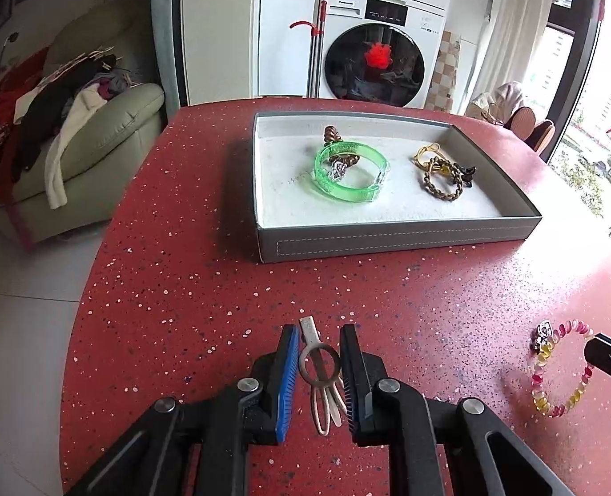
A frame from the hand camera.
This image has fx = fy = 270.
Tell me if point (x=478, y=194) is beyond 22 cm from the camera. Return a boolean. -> true
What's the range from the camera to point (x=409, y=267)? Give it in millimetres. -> approximately 204 mm
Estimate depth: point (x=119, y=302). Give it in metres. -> approximately 0.173 m
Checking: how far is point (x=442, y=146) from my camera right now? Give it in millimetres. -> approximately 359 mm
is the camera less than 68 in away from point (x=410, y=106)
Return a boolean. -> true
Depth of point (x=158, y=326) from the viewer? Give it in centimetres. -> approximately 16.4 cm
